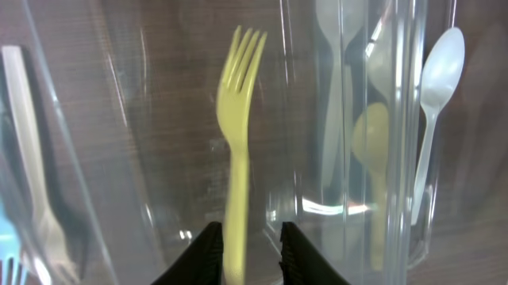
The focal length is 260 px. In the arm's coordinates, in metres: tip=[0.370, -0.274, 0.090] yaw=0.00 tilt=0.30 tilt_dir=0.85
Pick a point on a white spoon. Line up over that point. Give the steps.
White spoon: pixel (441, 72)
Going straight down, the gripper lands at: (225, 158)
Gap right in the picture ≈ 0.168 m
Gap up in the picture ≈ 0.065 m
Picture right, in the arm's axes = (cos(yaw), sin(yaw)) = (cos(0.00), sin(0.00)) = (1.000, 0.000)
Picture up, in the arm's axes = (-sin(yaw), cos(yaw)) = (0.000, 1.000)
Move = gap right * picture right + gap up * picture up = 0.168 * (1.000, 0.000) + 0.065 * (0.000, 1.000) = (0.168, 0.065) m
Goal = tip + move = (0.370, -0.274) + (0.168, 0.065) = (0.538, -0.209) m
Length of the move = sqrt(0.168^2 + 0.065^2) = 0.180 m
Lined up already (within 0.02 m)? 0.180 >= 0.02, so no
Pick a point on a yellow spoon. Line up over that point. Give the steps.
Yellow spoon: pixel (371, 130)
Going straight down, the gripper lands at: (225, 158)
Gap right in the picture ≈ 0.118 m
Gap up in the picture ≈ 0.019 m
Picture right, in the arm's axes = (cos(yaw), sin(yaw)) = (cos(0.00), sin(0.00)) = (1.000, 0.000)
Picture up, in the arm's axes = (-sin(yaw), cos(yaw)) = (0.000, 1.000)
Move = gap right * picture right + gap up * picture up = 0.118 * (1.000, 0.000) + 0.019 * (0.000, 1.000) = (0.118, 0.019) m
Goal = tip + move = (0.370, -0.274) + (0.118, 0.019) = (0.488, -0.255) m
Length of the move = sqrt(0.118^2 + 0.019^2) = 0.120 m
Lined up already (within 0.02 m)? 0.120 >= 0.02, so no
